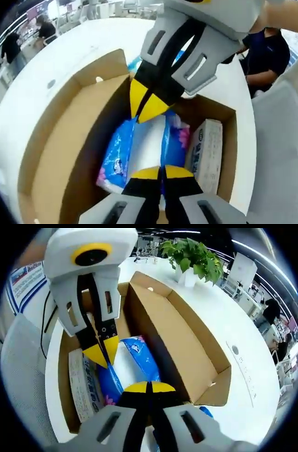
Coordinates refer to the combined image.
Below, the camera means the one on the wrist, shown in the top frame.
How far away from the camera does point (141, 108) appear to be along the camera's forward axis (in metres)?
0.13

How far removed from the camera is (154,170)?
0.10 m

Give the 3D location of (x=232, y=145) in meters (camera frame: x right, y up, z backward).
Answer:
(0.097, -0.041, -0.107)

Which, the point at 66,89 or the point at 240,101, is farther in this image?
the point at 240,101

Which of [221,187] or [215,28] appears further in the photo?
[221,187]

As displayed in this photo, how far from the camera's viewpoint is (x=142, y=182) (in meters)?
0.08

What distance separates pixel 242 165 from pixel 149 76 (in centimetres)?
24.3

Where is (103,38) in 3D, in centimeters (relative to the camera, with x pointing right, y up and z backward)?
(-21.1, 31.7, -40.8)

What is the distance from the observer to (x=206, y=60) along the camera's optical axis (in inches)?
3.09

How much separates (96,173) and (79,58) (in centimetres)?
37.9

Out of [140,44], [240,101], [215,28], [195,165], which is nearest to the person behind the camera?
[215,28]

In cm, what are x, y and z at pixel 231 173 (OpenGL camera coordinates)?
(8.6, -6.6, -8.8)

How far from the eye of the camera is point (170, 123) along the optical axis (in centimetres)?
14.6

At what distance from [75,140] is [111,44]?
388mm

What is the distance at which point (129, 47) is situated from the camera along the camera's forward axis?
35.7cm

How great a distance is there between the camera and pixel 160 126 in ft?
0.47

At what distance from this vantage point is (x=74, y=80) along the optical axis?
0.690ft

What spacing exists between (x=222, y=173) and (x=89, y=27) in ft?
3.06

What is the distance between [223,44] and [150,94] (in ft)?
0.28

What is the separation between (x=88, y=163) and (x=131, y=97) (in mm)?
87

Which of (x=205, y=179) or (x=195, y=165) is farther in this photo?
(x=195, y=165)

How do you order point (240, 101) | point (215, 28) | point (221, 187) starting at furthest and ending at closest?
point (240, 101), point (221, 187), point (215, 28)

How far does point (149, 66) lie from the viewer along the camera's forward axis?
0.340 ft
